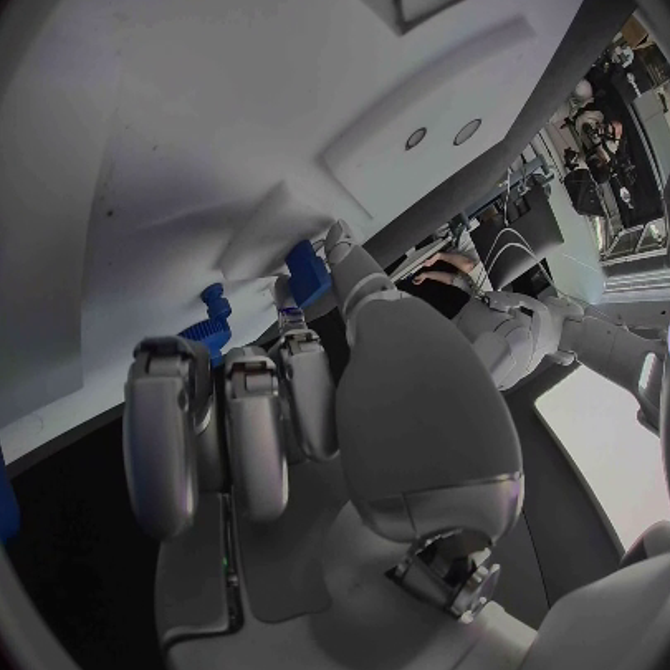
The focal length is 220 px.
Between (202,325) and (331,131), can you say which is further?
(202,325)

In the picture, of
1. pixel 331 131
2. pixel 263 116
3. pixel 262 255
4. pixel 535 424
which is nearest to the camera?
pixel 263 116

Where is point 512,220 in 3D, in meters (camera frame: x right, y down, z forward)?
(1.033, -0.530, 0.983)

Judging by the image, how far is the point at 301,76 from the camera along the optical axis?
0.149 feet

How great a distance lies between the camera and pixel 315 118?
0.062 metres

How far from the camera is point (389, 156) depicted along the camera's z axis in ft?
0.305

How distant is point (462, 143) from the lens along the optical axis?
115 millimetres

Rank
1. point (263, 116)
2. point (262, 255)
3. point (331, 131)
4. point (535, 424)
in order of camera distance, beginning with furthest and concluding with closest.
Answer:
1. point (535, 424)
2. point (262, 255)
3. point (331, 131)
4. point (263, 116)

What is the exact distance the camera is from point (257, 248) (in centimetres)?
10.1

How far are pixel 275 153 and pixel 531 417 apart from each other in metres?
2.627

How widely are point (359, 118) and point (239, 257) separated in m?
0.073

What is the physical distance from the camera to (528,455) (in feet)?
4.555

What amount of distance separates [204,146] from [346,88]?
47 mm

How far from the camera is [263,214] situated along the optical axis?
8.7 centimetres

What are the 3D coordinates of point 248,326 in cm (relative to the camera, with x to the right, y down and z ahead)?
(-9.7, -0.7, 24.2)

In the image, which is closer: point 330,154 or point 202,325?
point 330,154

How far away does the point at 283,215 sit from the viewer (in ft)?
0.297

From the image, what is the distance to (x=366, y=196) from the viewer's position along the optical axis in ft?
0.398

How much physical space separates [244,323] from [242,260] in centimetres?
13.0

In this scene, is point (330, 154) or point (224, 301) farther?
point (224, 301)

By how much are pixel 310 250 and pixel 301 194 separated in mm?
35

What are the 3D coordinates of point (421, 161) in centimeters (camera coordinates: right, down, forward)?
(5.2, -8.5, 11.4)
